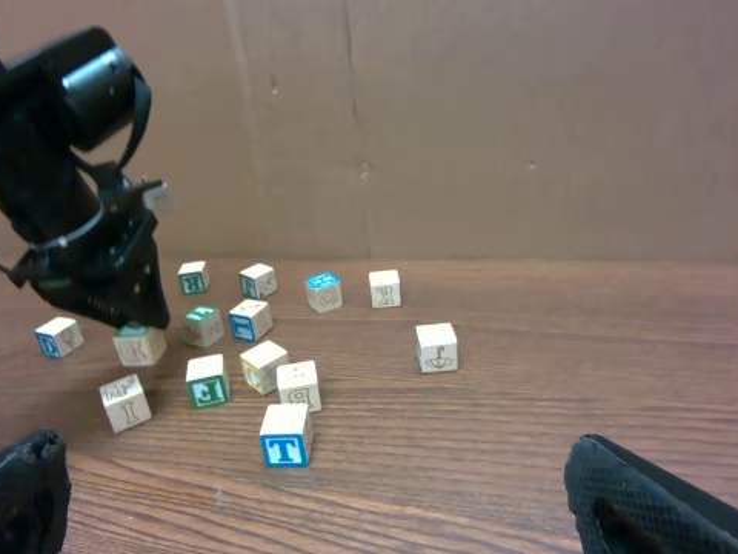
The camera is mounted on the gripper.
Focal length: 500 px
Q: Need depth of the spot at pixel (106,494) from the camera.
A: about 0.326 m
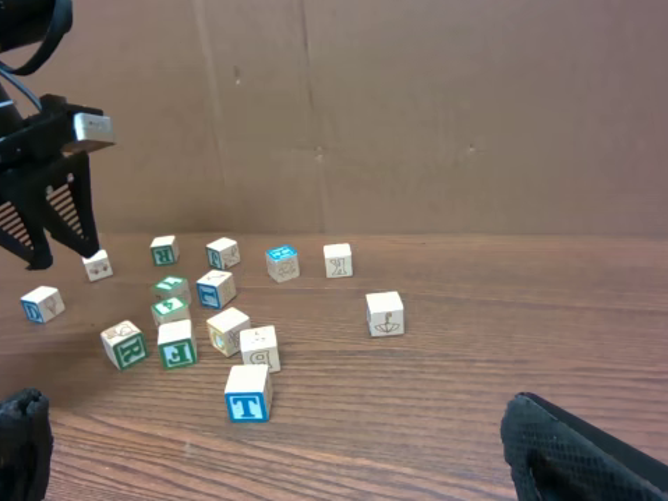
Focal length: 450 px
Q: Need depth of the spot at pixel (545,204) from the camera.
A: about 0.569 m
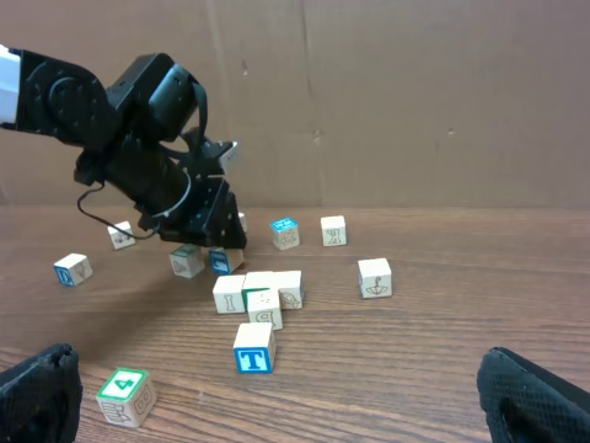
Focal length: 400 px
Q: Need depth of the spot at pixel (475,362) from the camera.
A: about 0.326 m
